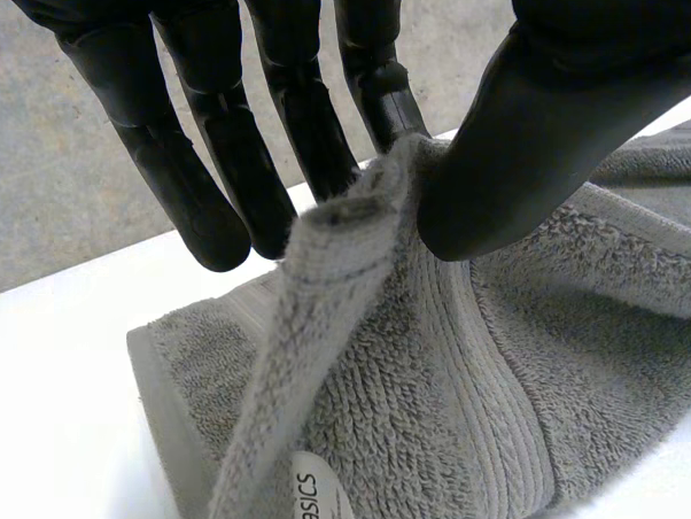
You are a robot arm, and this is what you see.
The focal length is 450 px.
camera depth of the spot at (113, 430) - 0.310 m
measured distance the spot at (138, 269) to the spot at (32, 435) - 0.231 m
camera range to the spot at (68, 492) - 0.274 m
lens-to-spot at (32, 435) distance - 0.320 m
